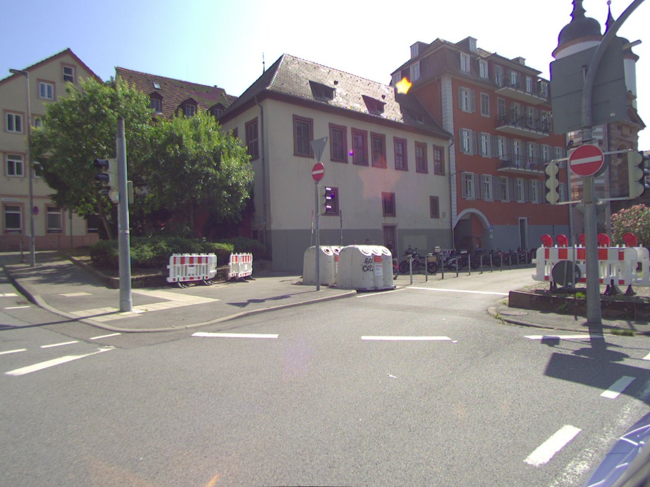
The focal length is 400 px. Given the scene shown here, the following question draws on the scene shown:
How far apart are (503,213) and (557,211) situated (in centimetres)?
976

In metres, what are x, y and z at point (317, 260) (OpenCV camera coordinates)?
(-0.24, 0.52, 12.66)

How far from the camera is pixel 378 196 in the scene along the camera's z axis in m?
27.8

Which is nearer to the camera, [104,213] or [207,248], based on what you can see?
[207,248]

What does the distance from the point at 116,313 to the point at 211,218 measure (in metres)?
14.3

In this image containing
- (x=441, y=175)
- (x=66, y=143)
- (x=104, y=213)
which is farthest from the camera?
(x=441, y=175)

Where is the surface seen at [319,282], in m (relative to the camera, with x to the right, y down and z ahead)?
(-0.21, 1.43, 15.36)

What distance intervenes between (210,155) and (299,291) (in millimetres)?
7777

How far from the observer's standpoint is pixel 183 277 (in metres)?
13.4

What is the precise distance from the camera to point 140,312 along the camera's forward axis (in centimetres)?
843

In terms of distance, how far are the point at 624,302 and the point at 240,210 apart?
14779 millimetres

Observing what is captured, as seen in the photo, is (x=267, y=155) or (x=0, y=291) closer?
(x=0, y=291)

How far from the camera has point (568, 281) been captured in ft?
32.1

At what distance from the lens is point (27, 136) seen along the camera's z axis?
48.7 ft

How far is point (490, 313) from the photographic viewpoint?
368 inches

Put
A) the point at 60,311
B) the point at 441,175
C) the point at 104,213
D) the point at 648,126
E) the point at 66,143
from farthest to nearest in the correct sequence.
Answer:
the point at 648,126
the point at 441,175
the point at 104,213
the point at 66,143
the point at 60,311

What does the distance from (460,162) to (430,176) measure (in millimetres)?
4275

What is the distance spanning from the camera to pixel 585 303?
29.2ft

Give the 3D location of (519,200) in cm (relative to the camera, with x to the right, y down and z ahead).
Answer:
(1852, -395, 3926)

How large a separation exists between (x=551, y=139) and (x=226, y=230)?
3690 centimetres

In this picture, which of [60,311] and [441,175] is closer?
[60,311]

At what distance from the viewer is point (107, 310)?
8.65 meters

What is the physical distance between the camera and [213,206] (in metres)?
17.8
